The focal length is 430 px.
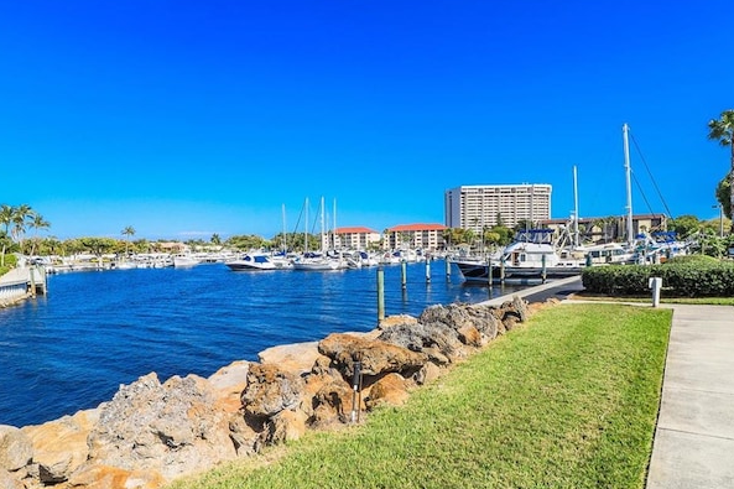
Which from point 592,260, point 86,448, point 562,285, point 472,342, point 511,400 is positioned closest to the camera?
point 86,448

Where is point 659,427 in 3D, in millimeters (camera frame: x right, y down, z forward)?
(3342, 2101, 4966)

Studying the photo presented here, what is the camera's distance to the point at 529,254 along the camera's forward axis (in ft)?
121

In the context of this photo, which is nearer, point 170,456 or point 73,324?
point 170,456

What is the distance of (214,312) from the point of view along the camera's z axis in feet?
88.5

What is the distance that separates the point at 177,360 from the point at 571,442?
560 inches

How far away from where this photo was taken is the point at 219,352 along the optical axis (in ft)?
54.8

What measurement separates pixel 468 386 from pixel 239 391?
4035 millimetres

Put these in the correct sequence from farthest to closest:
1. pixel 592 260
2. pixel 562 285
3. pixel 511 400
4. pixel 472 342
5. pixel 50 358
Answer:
pixel 592 260
pixel 562 285
pixel 50 358
pixel 472 342
pixel 511 400

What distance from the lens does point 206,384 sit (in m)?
6.73

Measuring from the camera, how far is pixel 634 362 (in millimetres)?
7523

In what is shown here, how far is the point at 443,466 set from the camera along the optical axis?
4.29 metres

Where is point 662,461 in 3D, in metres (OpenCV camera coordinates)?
(2.89, 2.12, 4.24)

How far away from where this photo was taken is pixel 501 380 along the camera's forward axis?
6.85m

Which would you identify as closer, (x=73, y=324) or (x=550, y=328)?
(x=550, y=328)

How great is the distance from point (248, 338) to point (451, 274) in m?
37.0

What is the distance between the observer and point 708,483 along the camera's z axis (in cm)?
385

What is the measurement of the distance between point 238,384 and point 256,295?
28380 millimetres

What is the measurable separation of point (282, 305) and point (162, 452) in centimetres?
2516

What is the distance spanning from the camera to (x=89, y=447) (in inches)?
194

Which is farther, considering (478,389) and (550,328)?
(550,328)

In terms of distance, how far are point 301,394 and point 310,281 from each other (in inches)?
1652

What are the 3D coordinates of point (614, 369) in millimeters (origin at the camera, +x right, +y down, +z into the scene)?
(4065, 2060, 7132)
